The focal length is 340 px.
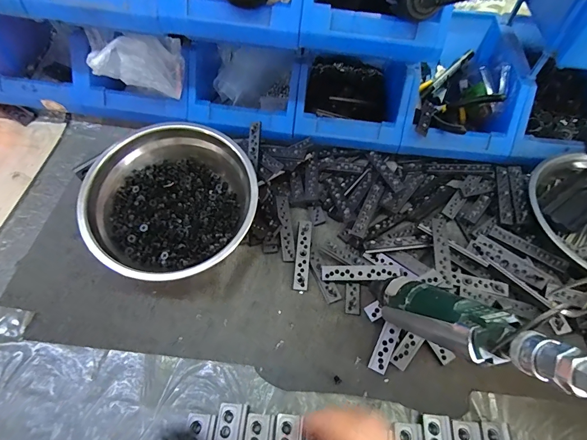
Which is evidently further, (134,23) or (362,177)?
(362,177)

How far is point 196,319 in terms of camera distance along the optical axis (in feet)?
1.238

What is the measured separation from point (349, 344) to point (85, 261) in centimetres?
32.5

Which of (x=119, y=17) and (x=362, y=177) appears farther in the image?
(x=362, y=177)

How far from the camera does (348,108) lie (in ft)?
1.719

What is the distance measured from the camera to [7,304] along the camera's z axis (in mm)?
379

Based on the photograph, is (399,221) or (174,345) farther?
(399,221)

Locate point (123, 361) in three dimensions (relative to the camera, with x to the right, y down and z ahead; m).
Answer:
(-0.177, 0.147, 0.352)

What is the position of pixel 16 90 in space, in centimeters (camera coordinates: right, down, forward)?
(-40.7, -19.0, 49.8)

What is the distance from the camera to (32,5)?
0.380 m

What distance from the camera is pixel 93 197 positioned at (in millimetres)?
393

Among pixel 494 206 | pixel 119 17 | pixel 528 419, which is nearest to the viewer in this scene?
pixel 528 419

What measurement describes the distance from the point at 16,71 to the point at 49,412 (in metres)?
0.516

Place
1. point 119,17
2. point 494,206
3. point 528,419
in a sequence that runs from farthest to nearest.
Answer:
point 494,206 → point 119,17 → point 528,419

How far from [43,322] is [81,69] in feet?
1.106

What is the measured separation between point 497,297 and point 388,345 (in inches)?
5.70

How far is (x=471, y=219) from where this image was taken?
449mm

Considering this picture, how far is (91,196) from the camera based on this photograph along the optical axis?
1.282 feet

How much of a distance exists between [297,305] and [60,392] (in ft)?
0.824

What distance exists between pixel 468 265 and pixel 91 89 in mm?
562

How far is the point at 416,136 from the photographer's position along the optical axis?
1.562ft

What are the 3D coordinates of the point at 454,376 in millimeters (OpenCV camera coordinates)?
(170, 165, 357)

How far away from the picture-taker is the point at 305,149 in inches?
18.56
